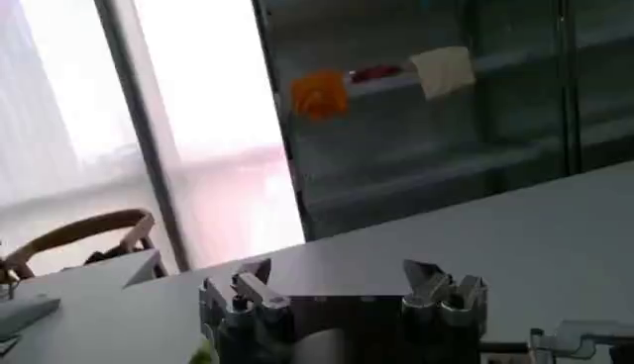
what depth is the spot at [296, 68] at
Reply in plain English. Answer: The photo places the spot at [296, 68] at a depth of 4.8 ft.
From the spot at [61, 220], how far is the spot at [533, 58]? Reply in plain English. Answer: The distance separating the spot at [61, 220] and the spot at [533, 58] is roughly 7.5 ft.
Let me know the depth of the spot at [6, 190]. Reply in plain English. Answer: By my estimate, the spot at [6, 190] is 5.4 ft from the camera.
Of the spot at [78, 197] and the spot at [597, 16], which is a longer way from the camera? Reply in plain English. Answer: Of the spot at [78, 197] and the spot at [597, 16], the one farther from the camera is the spot at [78, 197].
